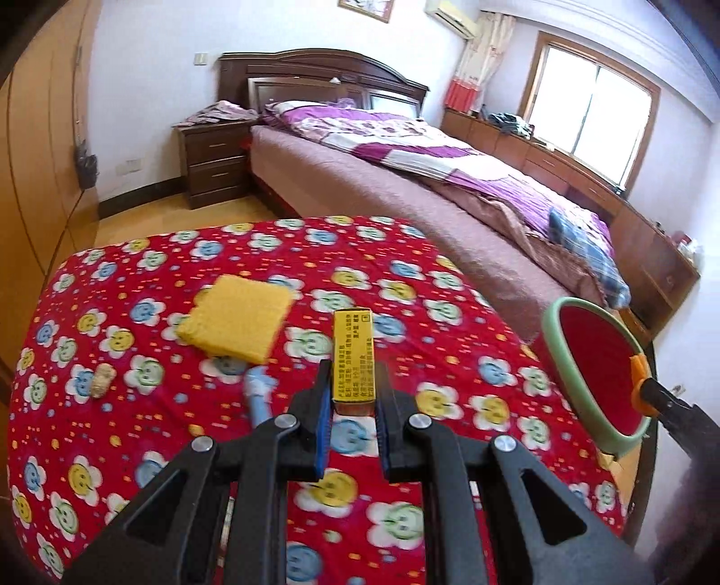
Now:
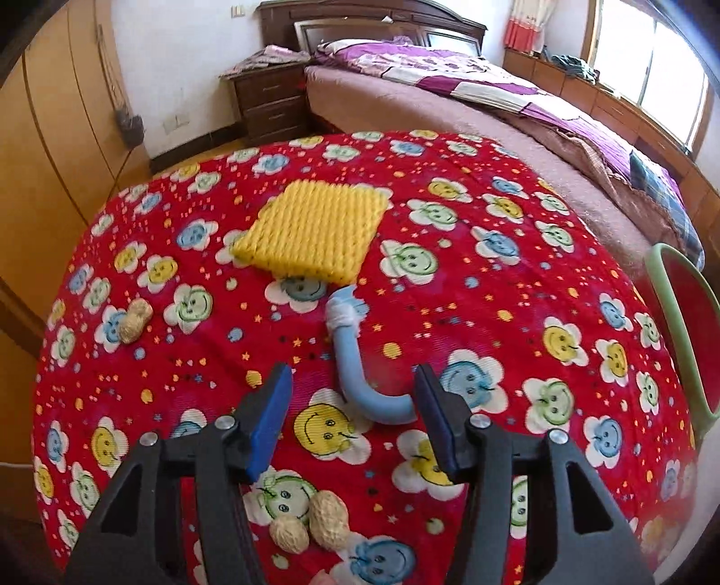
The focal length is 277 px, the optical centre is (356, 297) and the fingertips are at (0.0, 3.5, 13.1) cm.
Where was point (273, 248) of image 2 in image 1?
[207, 334]
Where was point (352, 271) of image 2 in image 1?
[263, 355]
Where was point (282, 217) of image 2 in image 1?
[215, 308]
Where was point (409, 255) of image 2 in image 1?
[309, 339]
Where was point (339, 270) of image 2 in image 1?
[254, 354]
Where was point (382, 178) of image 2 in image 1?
[295, 270]
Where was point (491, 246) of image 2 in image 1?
[378, 328]
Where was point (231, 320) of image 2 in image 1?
[177, 387]
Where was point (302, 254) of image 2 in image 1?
[228, 340]
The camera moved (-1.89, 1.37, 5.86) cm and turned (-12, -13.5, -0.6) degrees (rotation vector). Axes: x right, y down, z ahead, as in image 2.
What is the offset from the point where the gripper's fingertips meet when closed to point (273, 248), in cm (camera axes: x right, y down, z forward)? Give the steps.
Same point in image 1: (207, 334)
Lens distortion: too large to triangulate
Depth ≈ 15.8 cm
Right of the camera ≈ -5.0 cm
Down from the camera ≈ -2.9 cm
Offset = (right, down, depth) − fingertips = (-5.0, -2.9, 15.8) − (0.0, 3.5, 13.1) = (-5.0, -6.4, 2.7) cm
Between the fingers? no
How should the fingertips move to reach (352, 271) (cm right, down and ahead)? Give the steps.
Same point in image 1: (263, 355)
Lens distortion: too large to triangulate
Depth ≈ 14.7 cm
Right of the camera = (x − centre x) × depth / focal length = (352 − 356) × 14.7 / 277 = -0.2 cm
Down from the camera = (y − centre y) × depth / focal length = (271 − 297) × 14.7 / 277 = -1.4 cm
Offset = (right, down, depth) − fingertips = (-0.2, -1.4, 14.7) − (0.0, 3.5, 13.1) = (-0.2, -4.9, 1.6) cm
Between the fingers? no
